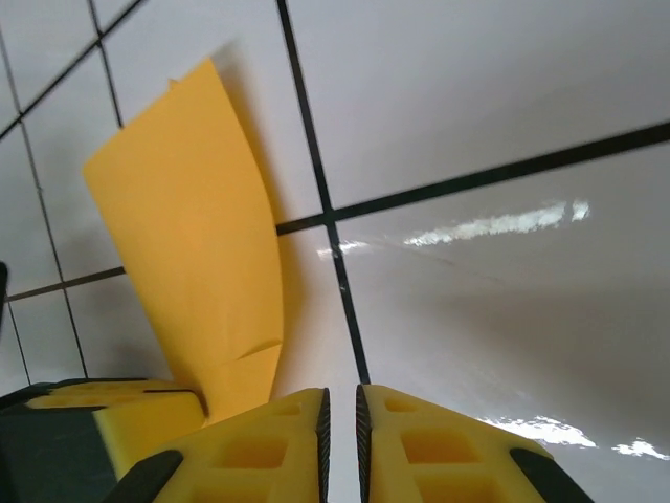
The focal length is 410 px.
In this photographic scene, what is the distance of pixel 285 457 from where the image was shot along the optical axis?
62 millimetres

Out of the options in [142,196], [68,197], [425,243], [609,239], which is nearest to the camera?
[609,239]

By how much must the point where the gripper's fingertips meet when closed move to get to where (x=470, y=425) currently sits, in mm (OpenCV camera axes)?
(21, -6, -23)

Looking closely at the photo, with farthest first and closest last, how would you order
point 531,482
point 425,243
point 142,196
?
point 142,196 → point 425,243 → point 531,482

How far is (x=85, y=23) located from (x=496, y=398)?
0.223m

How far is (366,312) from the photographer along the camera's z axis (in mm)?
124

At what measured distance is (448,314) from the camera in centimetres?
11.0

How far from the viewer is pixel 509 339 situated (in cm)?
10.2

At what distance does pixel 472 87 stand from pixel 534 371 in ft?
0.228

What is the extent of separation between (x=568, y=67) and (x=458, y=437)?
0.253 feet

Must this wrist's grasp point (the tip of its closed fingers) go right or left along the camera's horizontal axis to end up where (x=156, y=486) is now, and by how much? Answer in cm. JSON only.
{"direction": "left", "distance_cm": 2.6}

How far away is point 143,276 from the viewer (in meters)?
0.187

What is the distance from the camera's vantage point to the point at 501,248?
0.099 meters

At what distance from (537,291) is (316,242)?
2.54 inches

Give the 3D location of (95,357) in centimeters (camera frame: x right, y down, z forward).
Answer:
(-13.7, 5.8, 23.4)

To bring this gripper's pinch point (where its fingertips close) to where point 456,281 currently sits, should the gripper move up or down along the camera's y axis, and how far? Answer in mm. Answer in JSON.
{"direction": "up", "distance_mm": 28}

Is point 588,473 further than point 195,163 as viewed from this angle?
No

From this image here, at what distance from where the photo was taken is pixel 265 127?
0.135 m

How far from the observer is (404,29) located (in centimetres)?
10.4

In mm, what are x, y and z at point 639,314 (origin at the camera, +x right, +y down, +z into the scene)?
(64, 12, 86)

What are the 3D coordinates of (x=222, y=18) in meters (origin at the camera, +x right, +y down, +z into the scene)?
(-0.038, -0.079, 0.137)

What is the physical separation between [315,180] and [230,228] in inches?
1.65

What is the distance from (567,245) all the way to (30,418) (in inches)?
6.99

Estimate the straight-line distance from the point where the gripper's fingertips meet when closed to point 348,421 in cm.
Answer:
4.7

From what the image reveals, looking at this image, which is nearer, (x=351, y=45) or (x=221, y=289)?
(x=351, y=45)

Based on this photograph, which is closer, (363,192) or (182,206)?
(363,192)

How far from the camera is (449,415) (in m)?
0.074
